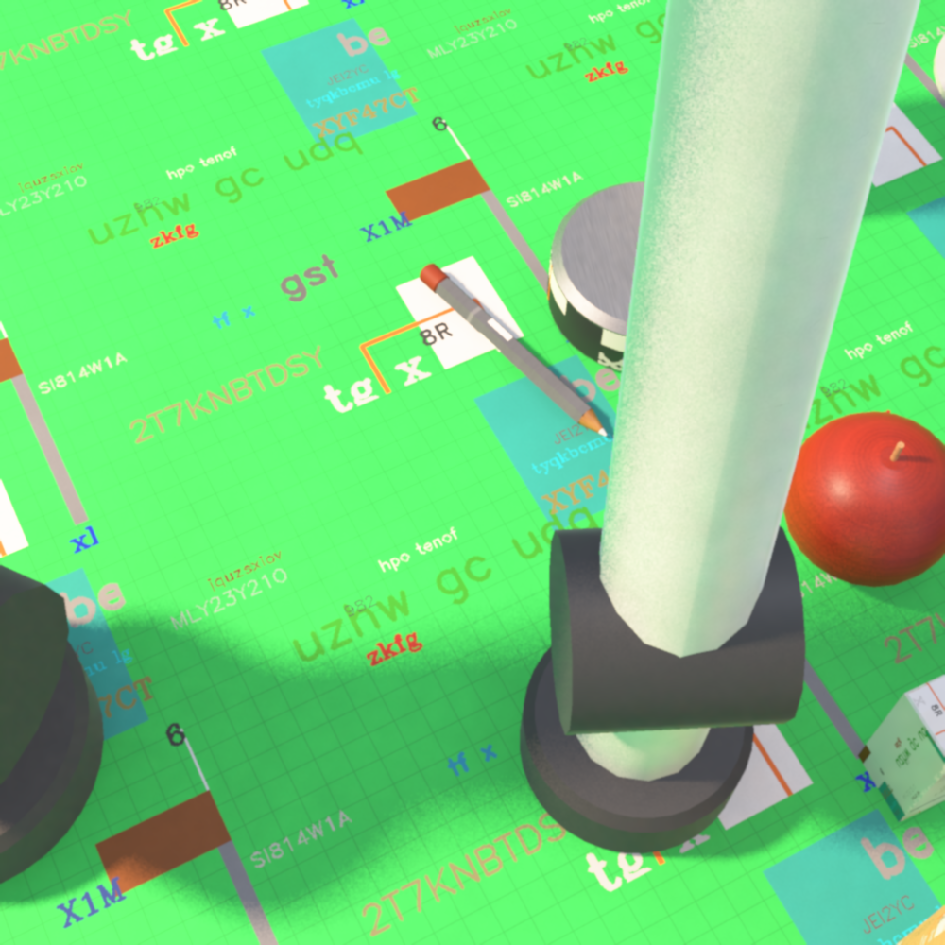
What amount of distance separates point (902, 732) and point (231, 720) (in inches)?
9.70

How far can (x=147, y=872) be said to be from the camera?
21.29 inches

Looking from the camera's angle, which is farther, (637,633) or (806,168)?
(637,633)

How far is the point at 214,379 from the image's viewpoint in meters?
0.645

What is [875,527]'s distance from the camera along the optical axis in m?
0.555

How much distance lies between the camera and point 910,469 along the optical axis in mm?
557

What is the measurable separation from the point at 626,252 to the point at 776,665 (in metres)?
0.250

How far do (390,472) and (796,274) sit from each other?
320 mm

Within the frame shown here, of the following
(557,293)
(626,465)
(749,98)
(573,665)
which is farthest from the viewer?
(557,293)

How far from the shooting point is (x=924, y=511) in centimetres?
55.5

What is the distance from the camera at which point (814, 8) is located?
0.895 ft

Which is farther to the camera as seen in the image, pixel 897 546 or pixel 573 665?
pixel 897 546

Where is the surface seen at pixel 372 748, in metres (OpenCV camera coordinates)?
(-0.038, 0.104, 0.565)

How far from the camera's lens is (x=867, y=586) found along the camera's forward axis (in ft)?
1.908

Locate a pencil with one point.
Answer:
(510, 348)

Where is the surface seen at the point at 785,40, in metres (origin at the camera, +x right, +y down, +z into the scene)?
(0.058, -0.081, 0.279)

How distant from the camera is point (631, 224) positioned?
0.647 meters

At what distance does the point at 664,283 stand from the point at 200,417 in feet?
1.108
